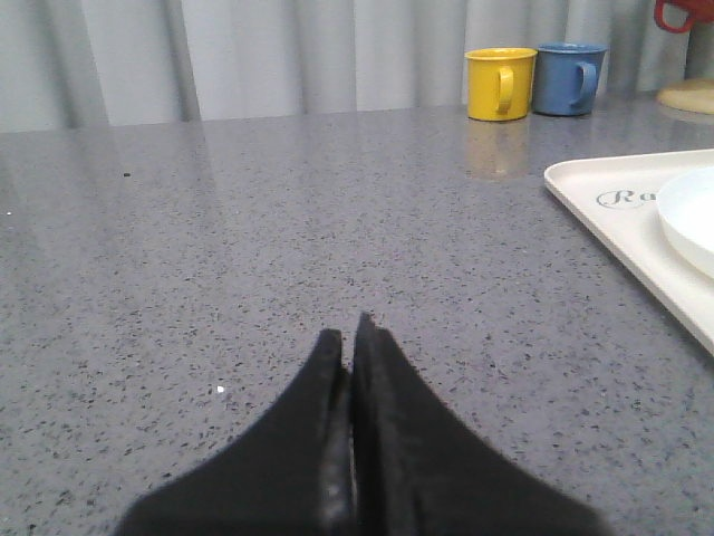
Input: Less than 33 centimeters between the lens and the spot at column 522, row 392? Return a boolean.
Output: True
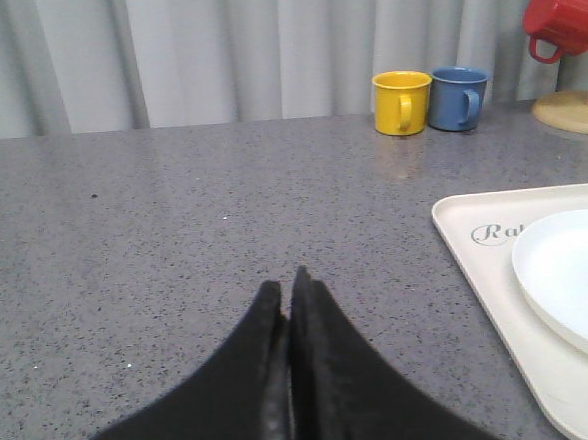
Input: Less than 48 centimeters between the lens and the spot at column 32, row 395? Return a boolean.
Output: True
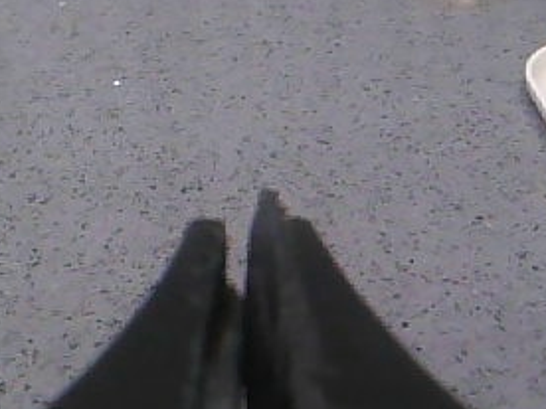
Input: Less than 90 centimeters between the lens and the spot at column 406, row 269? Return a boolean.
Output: True
